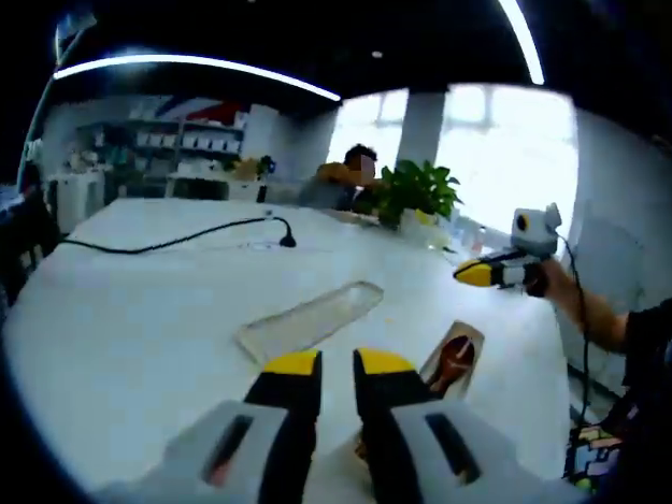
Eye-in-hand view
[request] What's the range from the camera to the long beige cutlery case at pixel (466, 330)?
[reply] 250 millimetres
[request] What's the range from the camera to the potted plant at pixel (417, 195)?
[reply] 892 millimetres
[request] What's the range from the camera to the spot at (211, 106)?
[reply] 3388 millimetres
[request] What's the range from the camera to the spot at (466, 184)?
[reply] 2167 millimetres
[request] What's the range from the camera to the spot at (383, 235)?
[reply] 887 millimetres
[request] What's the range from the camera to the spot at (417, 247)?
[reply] 813 millimetres
